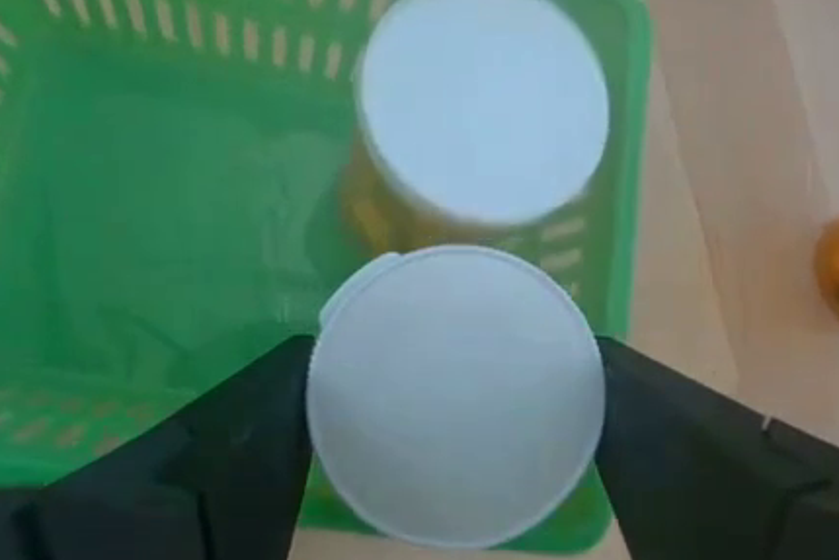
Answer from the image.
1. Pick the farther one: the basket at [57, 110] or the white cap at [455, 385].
basket
